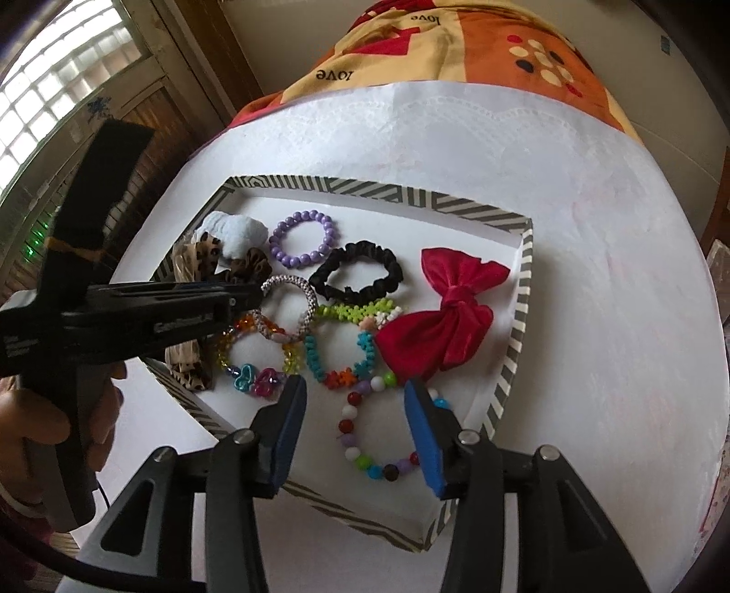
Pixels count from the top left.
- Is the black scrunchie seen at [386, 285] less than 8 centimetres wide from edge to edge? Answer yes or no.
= Yes.
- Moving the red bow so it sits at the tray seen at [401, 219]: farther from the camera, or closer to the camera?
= farther
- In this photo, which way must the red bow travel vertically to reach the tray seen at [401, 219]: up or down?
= up
